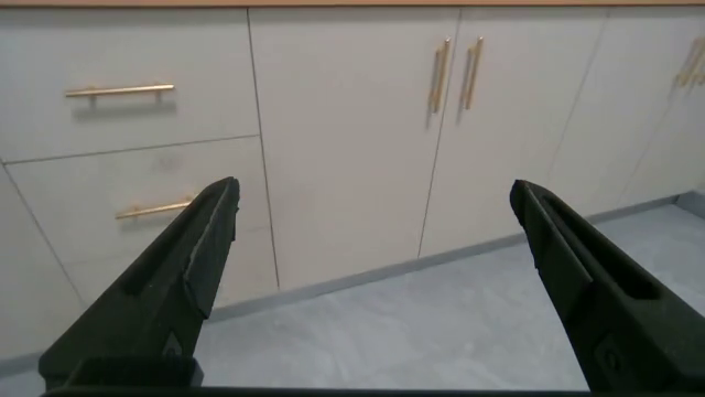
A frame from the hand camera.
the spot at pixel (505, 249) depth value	1249 mm
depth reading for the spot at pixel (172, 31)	576 mm
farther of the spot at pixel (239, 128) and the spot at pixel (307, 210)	The spot at pixel (307, 210)
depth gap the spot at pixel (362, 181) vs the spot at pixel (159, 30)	354 mm
